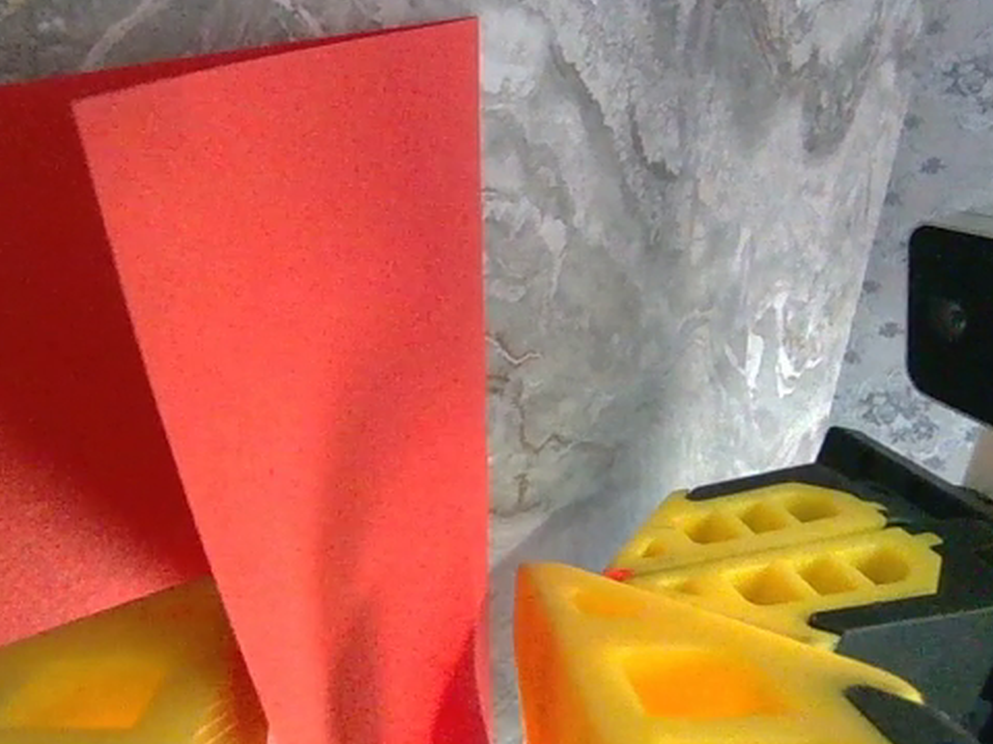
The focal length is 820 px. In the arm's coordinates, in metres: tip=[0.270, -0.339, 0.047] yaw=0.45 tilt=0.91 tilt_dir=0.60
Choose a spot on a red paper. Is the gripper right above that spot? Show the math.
Red paper: pixel (247, 235)
Going straight down, the gripper lands at: (390, 609)
Offset right in the picture ≈ -0.017 m
Offset up in the picture ≈ 0.047 m
Picture right, in the arm's axes = (cos(yaw), sin(yaw)) = (cos(0.45), sin(0.45)) = (0.900, 0.435)
Picture up, in the arm's axes = (-sin(yaw), cos(yaw)) = (-0.435, 0.900)
Move = offset right × picture right + offset up × picture up = -0.017 × (0.900, 0.435) + 0.047 × (-0.435, 0.900) = (-0.036, 0.035) m
New position = tip + move = (0.270, -0.339) + (-0.036, 0.035) = (0.234, -0.304) m
Distance to move = √((-0.036)² + 0.035²) = 0.050 m
Lined up (within 0.02 m)? 0.050 ≥ 0.02, so no
